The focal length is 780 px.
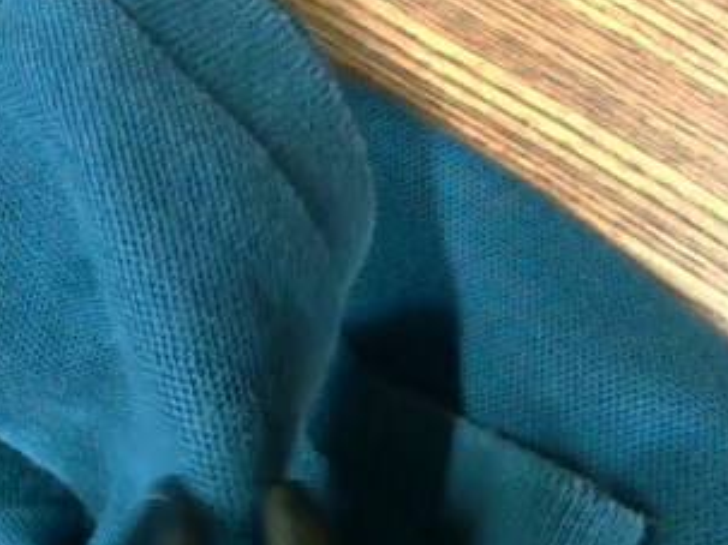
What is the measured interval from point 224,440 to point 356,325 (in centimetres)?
5.3

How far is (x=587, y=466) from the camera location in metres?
0.132

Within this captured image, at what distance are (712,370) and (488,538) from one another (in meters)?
0.044

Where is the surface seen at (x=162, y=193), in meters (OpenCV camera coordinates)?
(-0.025, -0.010, 0.093)

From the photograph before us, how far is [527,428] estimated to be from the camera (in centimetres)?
13.4

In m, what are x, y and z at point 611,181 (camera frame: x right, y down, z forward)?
(0.040, -0.015, 0.135)

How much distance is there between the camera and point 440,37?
130mm

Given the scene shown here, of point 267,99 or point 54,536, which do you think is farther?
point 54,536

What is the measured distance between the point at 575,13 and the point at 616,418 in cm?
6.4

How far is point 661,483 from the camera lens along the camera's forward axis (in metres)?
0.129

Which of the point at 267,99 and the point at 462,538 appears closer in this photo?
the point at 267,99

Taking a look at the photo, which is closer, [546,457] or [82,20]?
[82,20]

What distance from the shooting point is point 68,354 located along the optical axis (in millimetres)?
113

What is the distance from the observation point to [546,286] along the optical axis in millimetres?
134

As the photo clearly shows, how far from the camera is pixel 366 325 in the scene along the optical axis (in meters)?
0.139

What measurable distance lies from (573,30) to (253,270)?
0.069 meters

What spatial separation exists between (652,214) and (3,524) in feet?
0.409

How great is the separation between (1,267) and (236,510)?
0.166 ft

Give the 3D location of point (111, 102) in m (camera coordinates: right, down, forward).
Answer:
(-0.032, -0.022, 0.095)

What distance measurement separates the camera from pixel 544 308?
0.134m

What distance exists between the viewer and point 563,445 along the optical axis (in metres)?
0.133
